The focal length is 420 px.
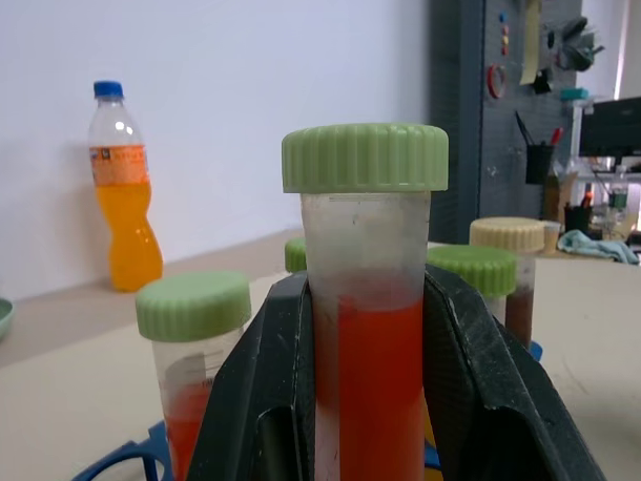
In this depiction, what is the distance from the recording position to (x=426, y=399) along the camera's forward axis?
0.277 feet

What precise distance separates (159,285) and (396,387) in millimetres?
83

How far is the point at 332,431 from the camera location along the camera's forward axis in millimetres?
85

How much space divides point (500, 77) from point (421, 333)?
123.5 cm

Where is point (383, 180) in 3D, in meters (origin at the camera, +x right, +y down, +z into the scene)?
(0.011, -0.010, 0.071)

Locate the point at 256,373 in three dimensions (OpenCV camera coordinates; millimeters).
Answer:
(-10, 20, 63)

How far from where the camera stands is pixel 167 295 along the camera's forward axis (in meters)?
0.121

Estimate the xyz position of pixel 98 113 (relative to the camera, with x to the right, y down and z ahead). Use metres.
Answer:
(-0.258, -0.147, 0.482)

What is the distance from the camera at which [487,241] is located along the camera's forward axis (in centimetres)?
19.9

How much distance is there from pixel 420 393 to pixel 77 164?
57.2cm

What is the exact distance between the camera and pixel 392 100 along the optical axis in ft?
3.466

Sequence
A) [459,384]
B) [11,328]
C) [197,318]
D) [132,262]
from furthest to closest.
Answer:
1. [132,262]
2. [11,328]
3. [197,318]
4. [459,384]

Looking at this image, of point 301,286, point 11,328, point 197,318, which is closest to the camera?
point 301,286

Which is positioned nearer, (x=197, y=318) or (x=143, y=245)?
(x=197, y=318)

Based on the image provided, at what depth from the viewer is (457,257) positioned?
0.144 m

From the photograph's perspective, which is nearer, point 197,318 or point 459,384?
point 459,384

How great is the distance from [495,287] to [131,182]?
1.516ft

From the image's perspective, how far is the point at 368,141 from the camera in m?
0.070

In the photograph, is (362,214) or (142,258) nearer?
(362,214)

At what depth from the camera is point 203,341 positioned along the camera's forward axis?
0.405 feet

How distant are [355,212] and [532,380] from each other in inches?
1.53

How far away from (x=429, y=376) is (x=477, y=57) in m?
1.152

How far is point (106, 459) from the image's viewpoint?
161 mm
